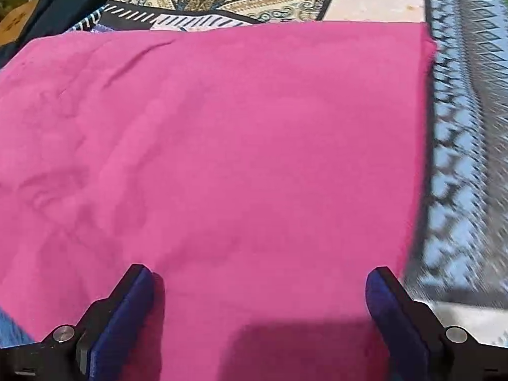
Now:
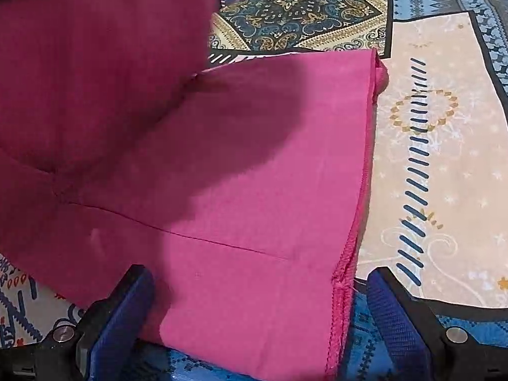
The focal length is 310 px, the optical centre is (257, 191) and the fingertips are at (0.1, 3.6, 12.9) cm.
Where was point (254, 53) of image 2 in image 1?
[177, 13]
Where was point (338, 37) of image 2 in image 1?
[268, 3]
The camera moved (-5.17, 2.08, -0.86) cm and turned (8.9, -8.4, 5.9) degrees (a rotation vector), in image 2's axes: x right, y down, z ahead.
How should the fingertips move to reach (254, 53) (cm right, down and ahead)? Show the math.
Match in image 1: (177, 13)
Lens distortion: too large to triangulate
Estimated depth ≈ 30.8 cm
Right of the camera ≈ -0.3 cm
Down from the camera ≈ -14.8 cm
Offset = (right, down, depth) - fingertips = (-0.3, -14.8, 30.8) - (0.1, 3.6, 12.9) = (-0.4, -18.4, 17.9) cm
Between the fingers? no
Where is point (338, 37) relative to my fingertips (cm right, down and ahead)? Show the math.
Match in image 1: (268, 3)
Lens distortion: too large to triangulate
Estimated depth ≈ 28.8 cm
Right of the camera ≈ 8.4 cm
Down from the camera ≈ -16.1 cm
Offset = (right, down, depth) - fingertips = (8.4, -16.1, 28.8) - (0.1, 3.6, 12.9) = (8.3, -19.7, 15.9) cm
Between the fingers? no
